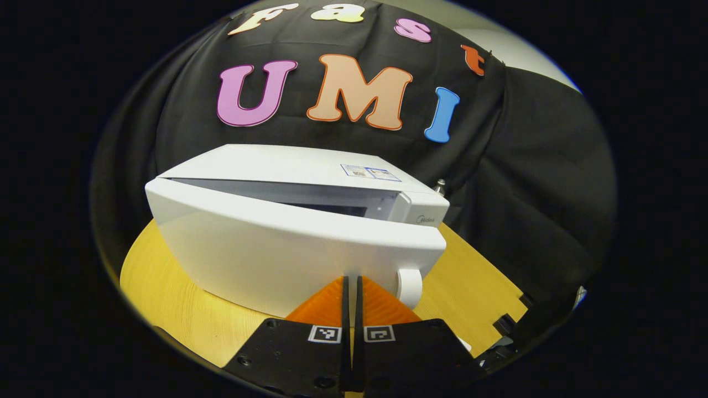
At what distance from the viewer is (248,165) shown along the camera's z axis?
204 mm

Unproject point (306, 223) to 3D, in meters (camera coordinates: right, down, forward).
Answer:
(-0.031, 0.016, 0.117)

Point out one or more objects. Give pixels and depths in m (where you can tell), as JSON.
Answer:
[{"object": "yellow wooden counter", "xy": [166, 287]}, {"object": "round white knob", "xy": [410, 287], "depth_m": 0.122}]

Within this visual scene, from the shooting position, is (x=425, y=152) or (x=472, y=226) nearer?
(x=425, y=152)

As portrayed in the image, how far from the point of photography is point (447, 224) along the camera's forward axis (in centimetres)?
95.1

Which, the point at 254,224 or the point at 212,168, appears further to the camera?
the point at 212,168

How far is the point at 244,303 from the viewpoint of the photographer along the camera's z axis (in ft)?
0.577

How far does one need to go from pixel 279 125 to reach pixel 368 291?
22.43 inches

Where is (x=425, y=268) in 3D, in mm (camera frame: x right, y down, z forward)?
(64, 65, 136)

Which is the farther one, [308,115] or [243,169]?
[308,115]

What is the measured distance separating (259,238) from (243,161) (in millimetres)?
165

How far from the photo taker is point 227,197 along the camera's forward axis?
0.381ft

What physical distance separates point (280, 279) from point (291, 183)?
0.110 m

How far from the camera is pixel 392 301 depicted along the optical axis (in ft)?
0.321

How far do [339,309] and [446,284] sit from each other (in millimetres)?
386

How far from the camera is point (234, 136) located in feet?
1.504

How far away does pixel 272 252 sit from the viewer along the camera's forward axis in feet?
0.400

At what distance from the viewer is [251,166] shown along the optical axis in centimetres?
20.2
